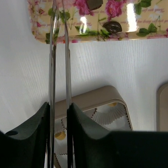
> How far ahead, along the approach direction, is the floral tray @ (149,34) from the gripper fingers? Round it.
around 14 cm
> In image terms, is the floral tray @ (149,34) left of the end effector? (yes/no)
no
